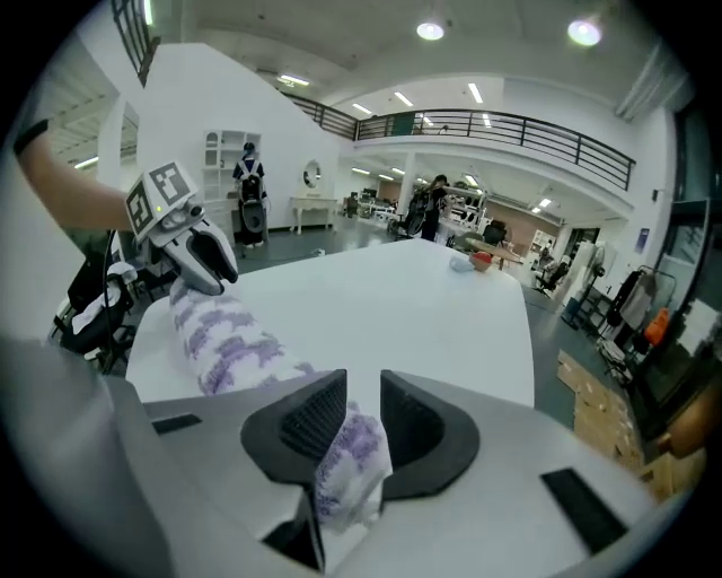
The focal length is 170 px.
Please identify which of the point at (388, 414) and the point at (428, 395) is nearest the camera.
The point at (428, 395)
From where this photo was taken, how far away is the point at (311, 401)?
81 mm
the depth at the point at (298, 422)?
70 mm
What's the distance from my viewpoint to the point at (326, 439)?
92 mm
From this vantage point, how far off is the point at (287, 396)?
73 mm
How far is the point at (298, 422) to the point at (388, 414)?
57 mm
